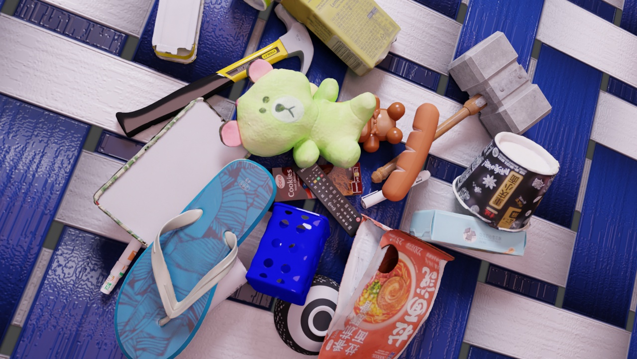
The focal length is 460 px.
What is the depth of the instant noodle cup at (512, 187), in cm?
72.9
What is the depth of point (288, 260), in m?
0.61
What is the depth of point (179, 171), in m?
0.62
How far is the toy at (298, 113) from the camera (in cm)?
66.6
